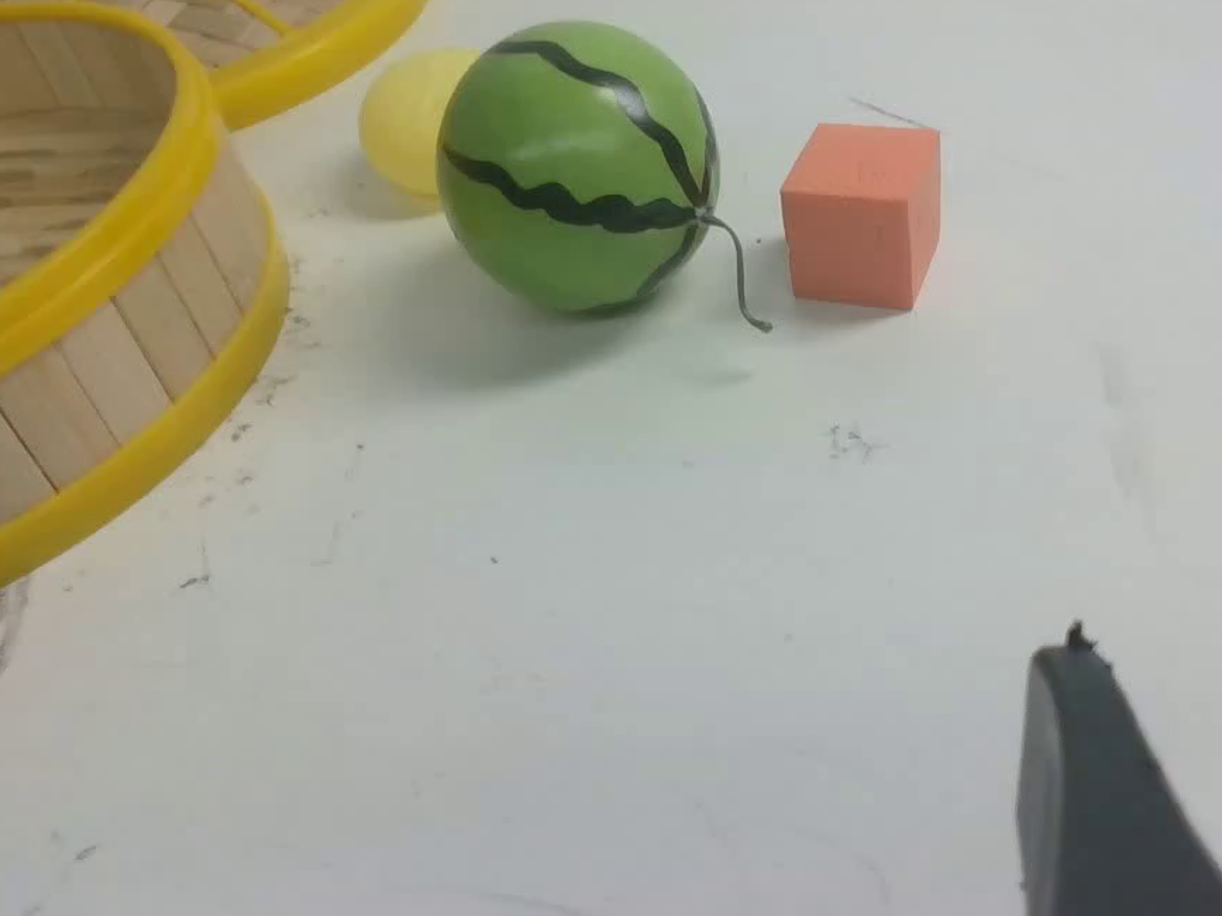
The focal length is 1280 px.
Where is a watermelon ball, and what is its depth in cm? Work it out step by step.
Position in the image: (577, 169)
Edge pixels: (545, 24), (613, 317)
Apparent size = sqrt((613 - 545)**2 + (317 - 24)**2) = 301 px
Physical size ~ 7.9 cm
Depth = focal length * physical size / apparent size = 1280 * 7.9 / 301 = 33.6 cm
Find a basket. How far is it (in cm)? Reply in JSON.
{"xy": [64, 437], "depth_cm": 31.6}
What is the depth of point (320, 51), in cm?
49.0
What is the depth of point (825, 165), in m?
0.34
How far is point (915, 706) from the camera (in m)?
0.26
